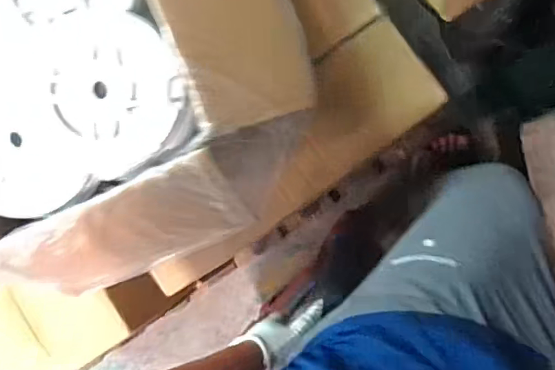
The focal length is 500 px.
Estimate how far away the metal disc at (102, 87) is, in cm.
44.6
